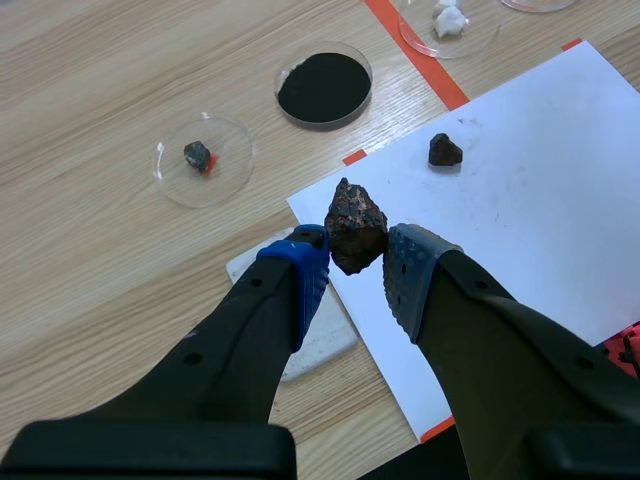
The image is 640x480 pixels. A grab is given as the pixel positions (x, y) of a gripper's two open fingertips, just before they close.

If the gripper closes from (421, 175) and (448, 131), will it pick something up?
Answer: Yes

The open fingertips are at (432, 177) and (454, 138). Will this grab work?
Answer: Yes

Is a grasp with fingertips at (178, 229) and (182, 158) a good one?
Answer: No

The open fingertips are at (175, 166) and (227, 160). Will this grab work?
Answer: Yes

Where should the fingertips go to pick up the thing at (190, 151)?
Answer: [[183, 175], [220, 147]]

